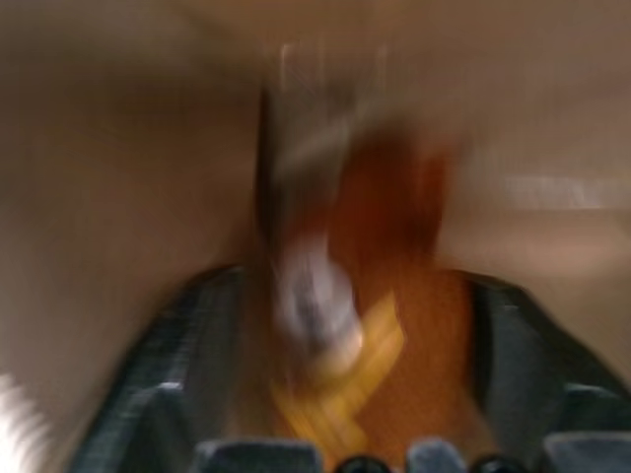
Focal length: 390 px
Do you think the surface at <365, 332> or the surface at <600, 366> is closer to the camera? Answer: Of the surface at <365, 332> and the surface at <600, 366>, nearest the camera position is the surface at <600, 366>.
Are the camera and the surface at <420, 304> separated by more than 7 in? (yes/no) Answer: no
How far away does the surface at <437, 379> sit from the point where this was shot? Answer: From where the picture was taken, the surface at <437, 379> is about 3.3 in away.
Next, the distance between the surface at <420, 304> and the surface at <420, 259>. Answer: The surface at <420, 304> and the surface at <420, 259> sit about 0.4 in from each other.
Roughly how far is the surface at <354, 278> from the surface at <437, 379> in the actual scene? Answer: As the crow flies, the surface at <354, 278> to the surface at <437, 379> is 1.1 in.
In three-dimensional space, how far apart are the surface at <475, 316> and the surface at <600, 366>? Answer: The estimated distance from the surface at <600, 366> to the surface at <475, 316> is 0.9 in.
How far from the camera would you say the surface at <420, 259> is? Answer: In camera coordinates, the surface at <420, 259> has a depth of 3.5 in.
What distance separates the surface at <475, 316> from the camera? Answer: Seen from the camera, the surface at <475, 316> lies at a depth of 3.3 in.
